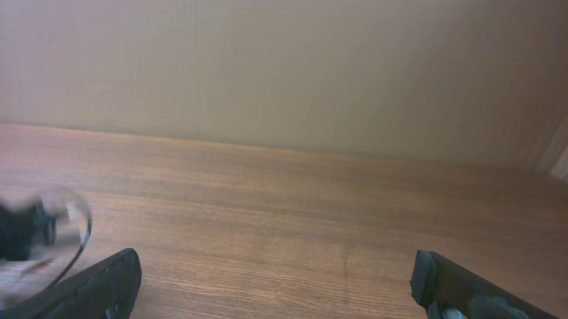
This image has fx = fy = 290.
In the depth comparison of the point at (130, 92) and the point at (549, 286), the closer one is the point at (549, 286).
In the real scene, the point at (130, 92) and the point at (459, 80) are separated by 678 millimetres, point to point.
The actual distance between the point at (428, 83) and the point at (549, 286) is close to 379 millimetres.
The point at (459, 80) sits 556 millimetres from the camera.
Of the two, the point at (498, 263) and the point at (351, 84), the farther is the point at (351, 84).
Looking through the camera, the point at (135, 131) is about 662 millimetres away.
